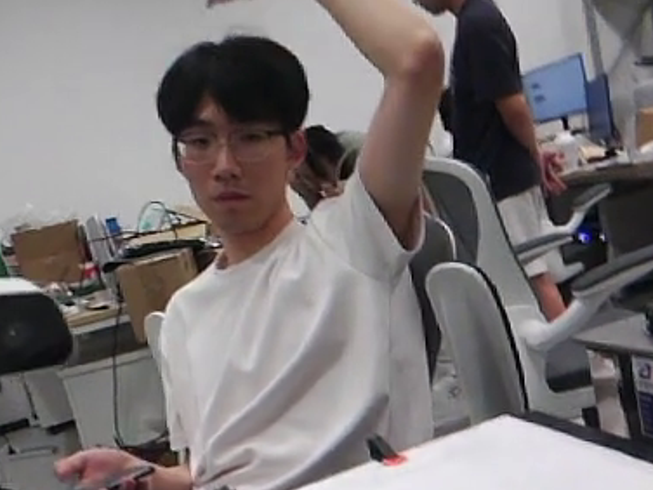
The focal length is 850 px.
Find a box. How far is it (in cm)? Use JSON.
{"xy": [51, 254], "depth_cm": 348.0}
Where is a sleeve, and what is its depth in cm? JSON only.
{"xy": [382, 263], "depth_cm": 92.9}
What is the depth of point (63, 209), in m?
3.595
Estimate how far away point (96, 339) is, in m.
2.779
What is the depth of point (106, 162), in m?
3.630
